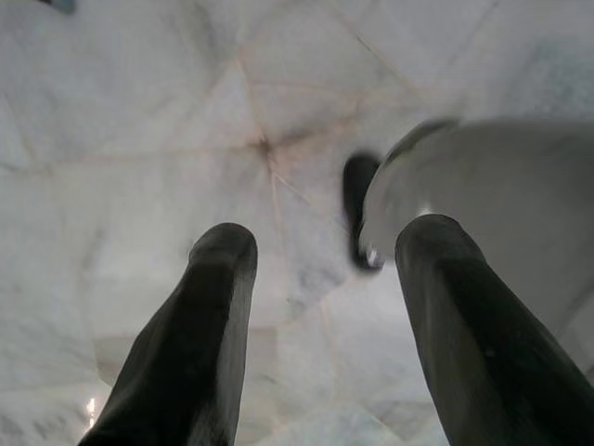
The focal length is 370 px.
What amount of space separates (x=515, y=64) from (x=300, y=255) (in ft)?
1.427

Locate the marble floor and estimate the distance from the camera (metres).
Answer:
[140,121], 0.588 metres

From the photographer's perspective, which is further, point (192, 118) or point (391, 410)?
point (391, 410)

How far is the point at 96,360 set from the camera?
693 mm

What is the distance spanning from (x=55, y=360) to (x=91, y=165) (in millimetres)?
383

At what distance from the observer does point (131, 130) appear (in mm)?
592

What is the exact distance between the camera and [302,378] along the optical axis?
2.201 feet

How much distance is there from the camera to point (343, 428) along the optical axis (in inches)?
27.15

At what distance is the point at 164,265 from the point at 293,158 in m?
0.288

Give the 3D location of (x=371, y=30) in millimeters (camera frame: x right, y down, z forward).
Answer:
(108, -284, 542)

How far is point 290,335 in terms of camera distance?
25.70 inches

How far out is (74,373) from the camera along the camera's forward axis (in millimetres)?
703

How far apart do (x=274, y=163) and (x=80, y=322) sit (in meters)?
0.461

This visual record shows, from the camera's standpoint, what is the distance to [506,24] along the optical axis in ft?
1.756

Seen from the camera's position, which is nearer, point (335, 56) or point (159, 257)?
point (335, 56)

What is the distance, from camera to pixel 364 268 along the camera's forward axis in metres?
0.620

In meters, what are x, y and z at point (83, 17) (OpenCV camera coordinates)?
(-0.321, -0.312, 0.556)
